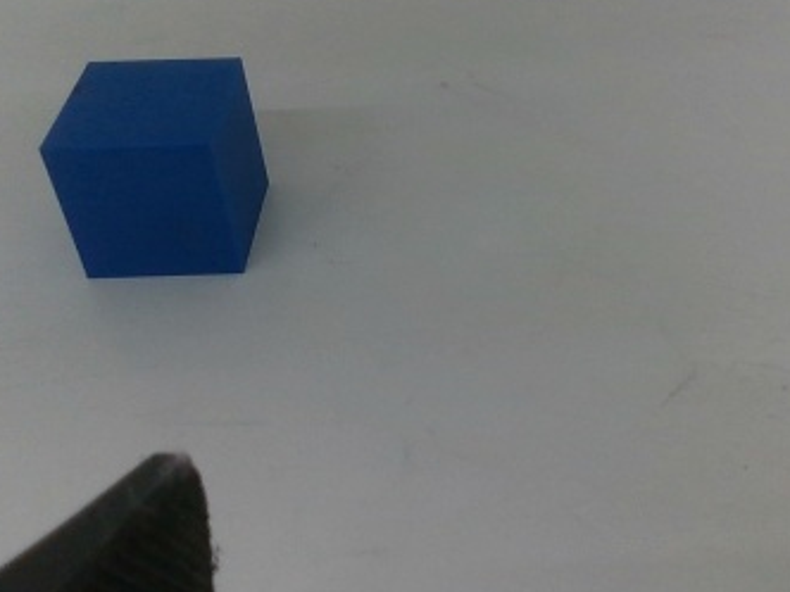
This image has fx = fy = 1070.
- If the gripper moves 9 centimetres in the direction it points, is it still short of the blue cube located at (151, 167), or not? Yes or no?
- yes
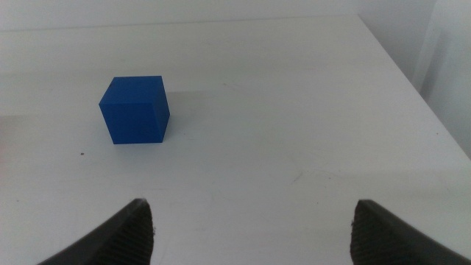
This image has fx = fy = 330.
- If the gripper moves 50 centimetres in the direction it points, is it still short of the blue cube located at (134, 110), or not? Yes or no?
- no
